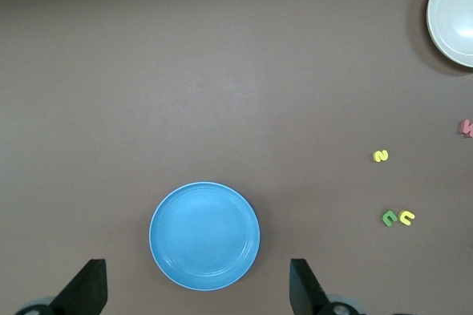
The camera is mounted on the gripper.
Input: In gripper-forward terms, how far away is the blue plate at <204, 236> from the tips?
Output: 39.7 centimeters
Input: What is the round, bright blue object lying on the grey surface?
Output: Plate
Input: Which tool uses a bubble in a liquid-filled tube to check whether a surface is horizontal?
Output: A spirit level uses a bubble to show whether a surface is horizontal.
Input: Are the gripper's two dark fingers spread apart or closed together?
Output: Spread apart
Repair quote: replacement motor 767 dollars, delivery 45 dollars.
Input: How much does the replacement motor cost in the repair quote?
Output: 767 dollars
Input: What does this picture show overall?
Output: A robot gripper's dark fingers are over a grey surface with a blue plate, part of a pale plate and a few small colourful letter-like pieces.
